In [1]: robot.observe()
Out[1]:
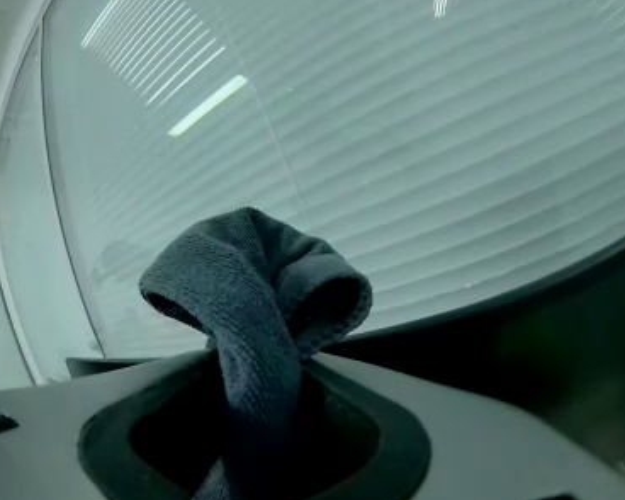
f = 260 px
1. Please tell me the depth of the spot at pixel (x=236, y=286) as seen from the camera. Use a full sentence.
In this image, the depth of the spot at pixel (x=236, y=286) is roughly 89 mm.
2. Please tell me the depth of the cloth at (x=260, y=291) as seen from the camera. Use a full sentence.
From where the picture was taken, the cloth at (x=260, y=291) is about 93 mm away.
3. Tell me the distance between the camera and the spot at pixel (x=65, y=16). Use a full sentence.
From the viewpoint of this photo, the spot at pixel (x=65, y=16) is 380 mm away.
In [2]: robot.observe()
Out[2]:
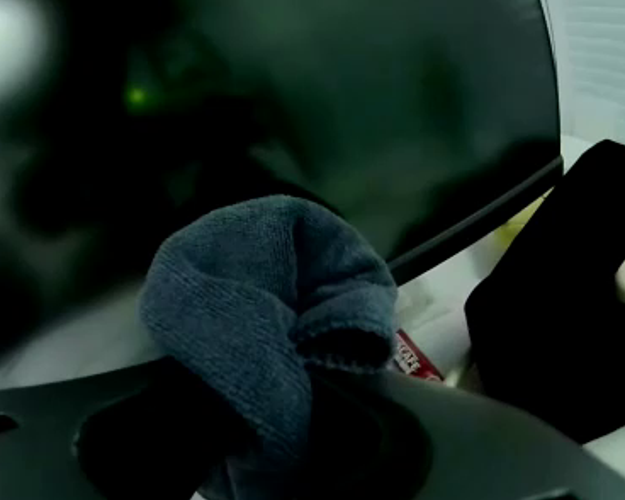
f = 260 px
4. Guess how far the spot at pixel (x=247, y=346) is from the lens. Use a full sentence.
The distance between the camera and the spot at pixel (x=247, y=346) comes out to 82 mm.
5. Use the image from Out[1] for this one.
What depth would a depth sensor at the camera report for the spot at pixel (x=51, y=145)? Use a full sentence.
Looking through the camera, the spot at pixel (x=51, y=145) is about 484 mm away.
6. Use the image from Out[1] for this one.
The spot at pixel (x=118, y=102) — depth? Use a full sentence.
The depth of the spot at pixel (x=118, y=102) is 374 mm.
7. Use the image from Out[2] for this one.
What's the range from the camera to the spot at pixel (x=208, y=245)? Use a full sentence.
Measured from the camera, the spot at pixel (x=208, y=245) is 94 mm away.
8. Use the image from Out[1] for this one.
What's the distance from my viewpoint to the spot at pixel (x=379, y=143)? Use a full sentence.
The spot at pixel (x=379, y=143) is at a depth of 276 mm.
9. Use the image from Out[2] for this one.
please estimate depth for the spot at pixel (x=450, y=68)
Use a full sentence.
The distance between the lens and the spot at pixel (x=450, y=68) is 113 mm.
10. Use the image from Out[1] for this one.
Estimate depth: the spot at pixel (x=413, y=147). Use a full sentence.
The camera is separated from the spot at pixel (x=413, y=147) by 267 mm.
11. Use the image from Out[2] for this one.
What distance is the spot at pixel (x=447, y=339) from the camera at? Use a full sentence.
Along the camera's viewing axis, the spot at pixel (x=447, y=339) is 220 mm out.
